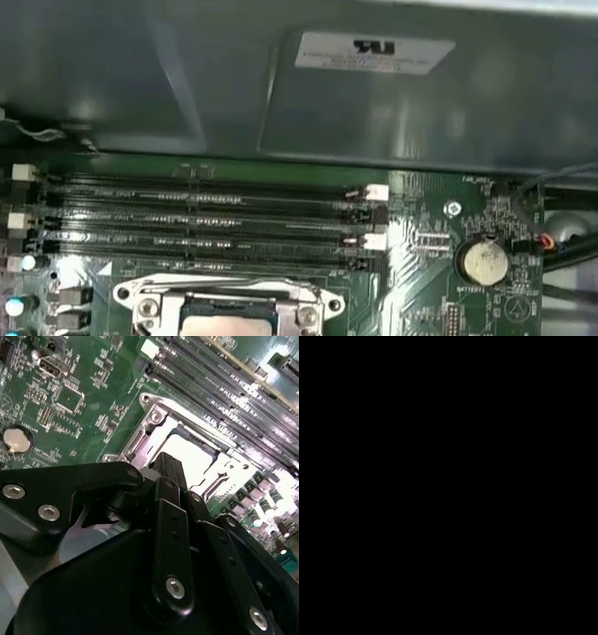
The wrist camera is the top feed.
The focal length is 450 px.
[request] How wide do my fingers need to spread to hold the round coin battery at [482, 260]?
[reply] 2.4 cm or so.
